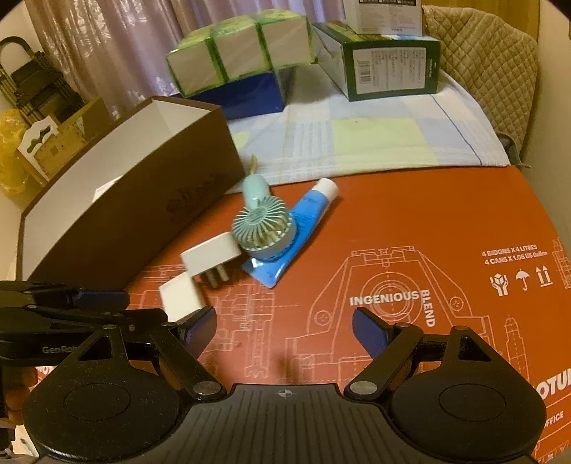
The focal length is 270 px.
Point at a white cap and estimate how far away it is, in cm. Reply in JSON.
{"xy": [328, 187], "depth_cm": 29.8}
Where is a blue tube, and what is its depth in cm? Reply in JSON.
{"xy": [312, 207], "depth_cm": 29.0}
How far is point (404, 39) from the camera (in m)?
0.332
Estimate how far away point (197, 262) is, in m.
0.252
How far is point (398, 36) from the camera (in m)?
0.342
